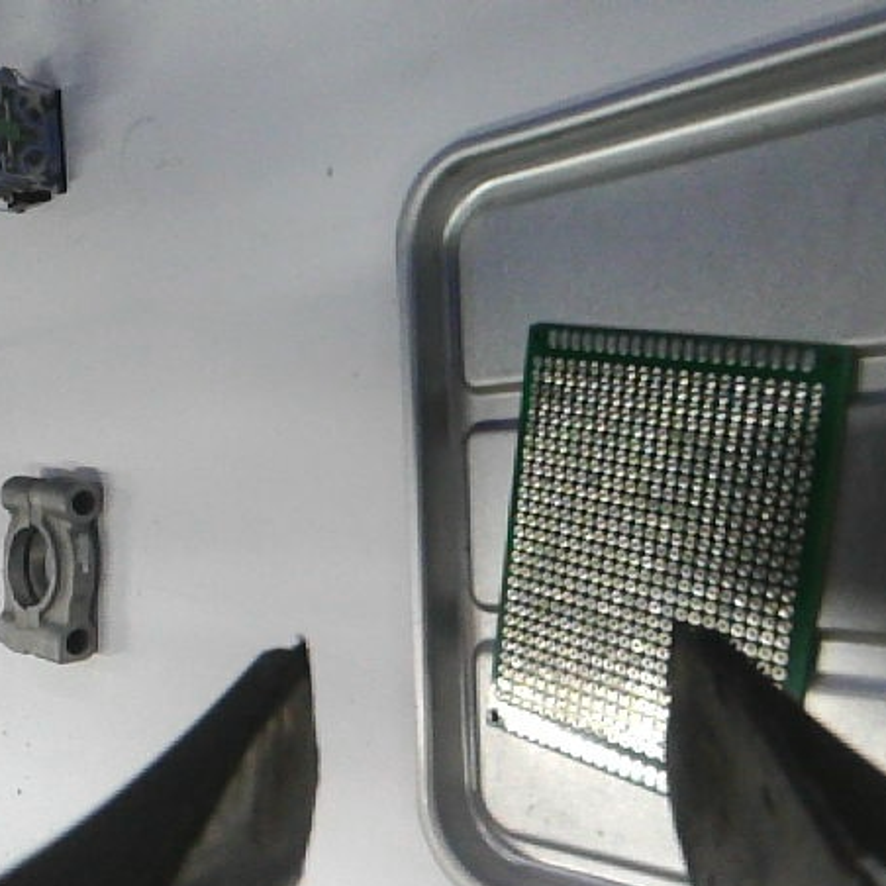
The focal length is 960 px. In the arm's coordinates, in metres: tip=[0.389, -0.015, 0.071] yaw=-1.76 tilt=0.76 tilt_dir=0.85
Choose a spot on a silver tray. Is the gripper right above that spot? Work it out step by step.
Silver tray: pixel (438, 589)
Spot straight below the gripper: (724, 625)
Offset right in the picture ≈ -0.064 m
Offset up in the picture ≈ 0.002 m
Picture right, in the arm's axes = (cos(yaw), sin(yaw)) = (cos(-1.76), sin(-1.76)) = (-0.188, -0.982)
Picture up, in the arm's axes = (-sin(yaw), cos(yaw)) = (0.982, -0.188)
Move = offset right × picture right + offset up × picture up = -0.064 × (-0.188, -0.982) + 0.002 × (0.982, -0.188) = (0.014, 0.062) m
New position = tip + move = (0.389, -0.015) + (0.014, 0.062) = (0.403, 0.047) m
Distance to move = √(0.014² + 0.062²) = 0.064 m
Lined up (within 0.02 m)? 0.064 ≥ 0.02, so no
